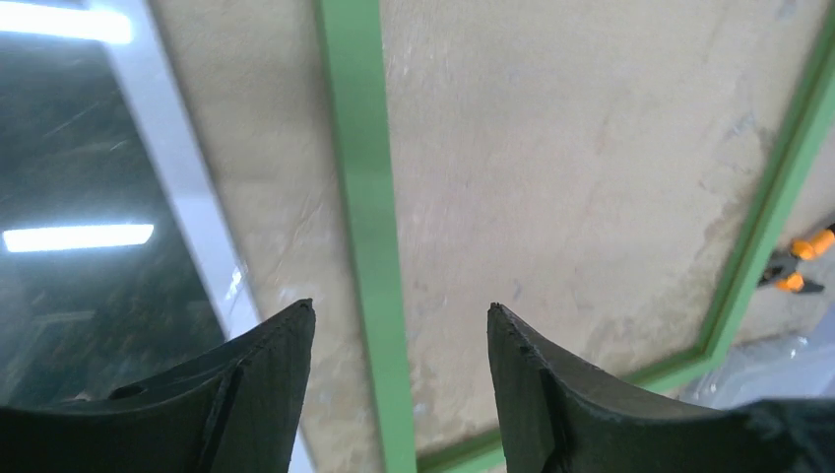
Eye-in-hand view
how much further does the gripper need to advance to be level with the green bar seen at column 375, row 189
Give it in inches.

2.2 inches

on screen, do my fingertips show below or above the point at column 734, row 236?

below

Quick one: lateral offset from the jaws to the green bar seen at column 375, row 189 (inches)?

left: 0.5 inches

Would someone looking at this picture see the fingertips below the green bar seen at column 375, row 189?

yes

